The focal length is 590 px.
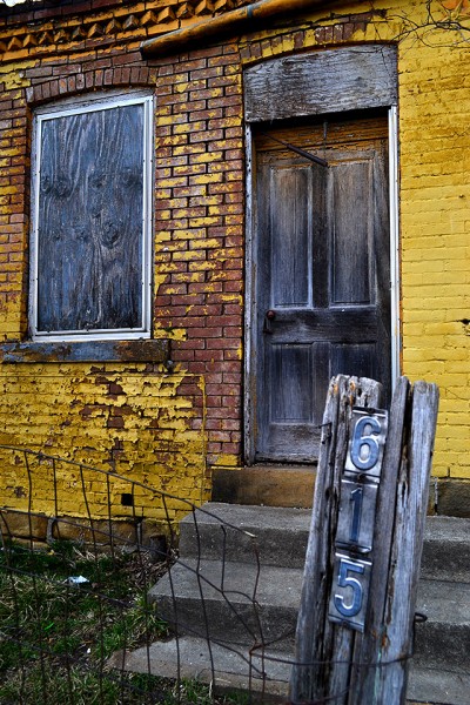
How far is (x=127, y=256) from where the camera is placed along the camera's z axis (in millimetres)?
4777

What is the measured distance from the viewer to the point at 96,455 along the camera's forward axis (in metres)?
4.60

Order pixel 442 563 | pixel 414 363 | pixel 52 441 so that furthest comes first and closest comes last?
pixel 52 441 → pixel 414 363 → pixel 442 563

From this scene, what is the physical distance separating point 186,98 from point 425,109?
5.89 ft

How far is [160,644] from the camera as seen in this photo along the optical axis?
2.97m

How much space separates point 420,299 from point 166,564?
2474mm

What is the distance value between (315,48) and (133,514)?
3.60 meters

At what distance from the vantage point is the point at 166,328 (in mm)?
4508

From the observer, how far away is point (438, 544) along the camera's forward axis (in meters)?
3.23

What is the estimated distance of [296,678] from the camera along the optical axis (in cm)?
162

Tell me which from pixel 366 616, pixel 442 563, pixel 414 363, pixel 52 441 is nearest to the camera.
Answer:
pixel 366 616

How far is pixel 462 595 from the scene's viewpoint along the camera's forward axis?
3029 millimetres

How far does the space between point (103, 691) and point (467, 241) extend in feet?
10.8

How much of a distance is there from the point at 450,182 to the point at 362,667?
10.6 feet

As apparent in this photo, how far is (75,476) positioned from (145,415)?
0.78 m

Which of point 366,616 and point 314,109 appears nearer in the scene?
point 366,616

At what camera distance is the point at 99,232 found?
4.87 meters

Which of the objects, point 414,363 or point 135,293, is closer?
point 414,363

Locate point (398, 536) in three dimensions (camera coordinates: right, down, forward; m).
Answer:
(0.43, 0.48, 1.55)

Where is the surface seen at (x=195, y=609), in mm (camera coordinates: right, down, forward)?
(-203, 1323, 3051)

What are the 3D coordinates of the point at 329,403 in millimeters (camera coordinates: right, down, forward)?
(273, 148, 1710)

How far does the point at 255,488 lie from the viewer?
4.13 meters

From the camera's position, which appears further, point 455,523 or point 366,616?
point 455,523
